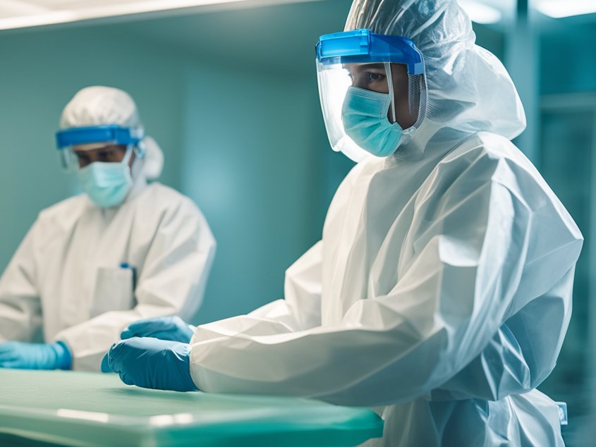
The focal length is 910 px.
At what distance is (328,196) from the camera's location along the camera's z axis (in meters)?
3.40

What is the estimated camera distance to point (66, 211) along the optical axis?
3.24 meters

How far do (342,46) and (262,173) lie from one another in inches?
69.0

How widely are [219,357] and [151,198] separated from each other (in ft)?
4.76

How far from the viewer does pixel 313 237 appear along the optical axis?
3416 mm

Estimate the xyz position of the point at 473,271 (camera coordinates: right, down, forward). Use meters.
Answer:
(0.30, 0.08, 1.60)

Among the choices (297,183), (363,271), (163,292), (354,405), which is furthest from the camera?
(297,183)

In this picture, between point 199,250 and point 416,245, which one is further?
point 199,250

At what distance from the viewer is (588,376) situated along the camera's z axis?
9.28 ft

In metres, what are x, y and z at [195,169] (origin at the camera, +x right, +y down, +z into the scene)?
(-0.42, -0.22, 3.69)

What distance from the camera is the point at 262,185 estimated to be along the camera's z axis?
3.60 m

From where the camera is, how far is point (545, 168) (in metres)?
2.99

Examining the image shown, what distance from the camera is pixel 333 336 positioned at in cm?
164

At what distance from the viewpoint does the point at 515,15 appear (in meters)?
3.01

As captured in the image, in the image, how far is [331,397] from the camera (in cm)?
167

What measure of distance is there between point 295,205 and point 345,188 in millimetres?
1293

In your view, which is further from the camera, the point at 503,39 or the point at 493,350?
the point at 503,39

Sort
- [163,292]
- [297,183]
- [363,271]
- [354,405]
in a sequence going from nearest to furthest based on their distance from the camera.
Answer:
[354,405], [363,271], [163,292], [297,183]

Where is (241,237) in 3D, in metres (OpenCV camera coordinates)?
(-0.22, 0.06, 3.61)

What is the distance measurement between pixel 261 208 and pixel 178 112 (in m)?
0.55

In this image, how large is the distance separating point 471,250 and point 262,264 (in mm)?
1979

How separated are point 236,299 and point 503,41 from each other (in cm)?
140

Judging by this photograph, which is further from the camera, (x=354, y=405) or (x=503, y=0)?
(x=503, y=0)
